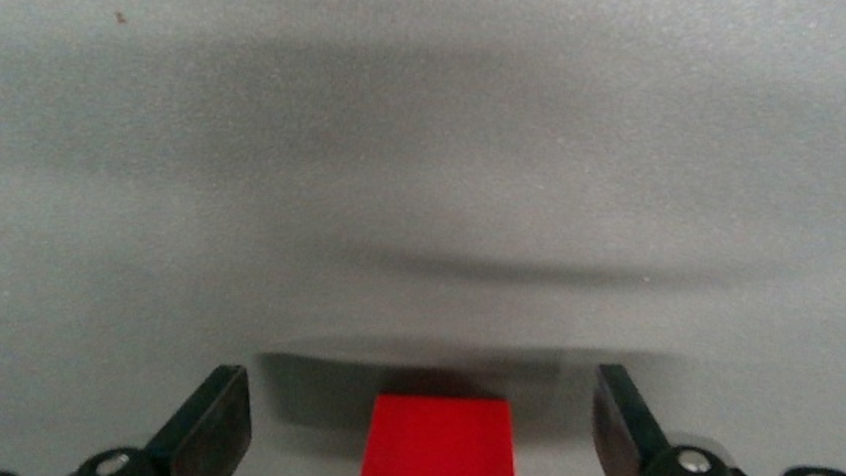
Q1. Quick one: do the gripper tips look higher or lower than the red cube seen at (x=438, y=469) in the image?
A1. The gripper tips are higher in the image.

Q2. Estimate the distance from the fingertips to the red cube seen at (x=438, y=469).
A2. Close to 3.5 cm.

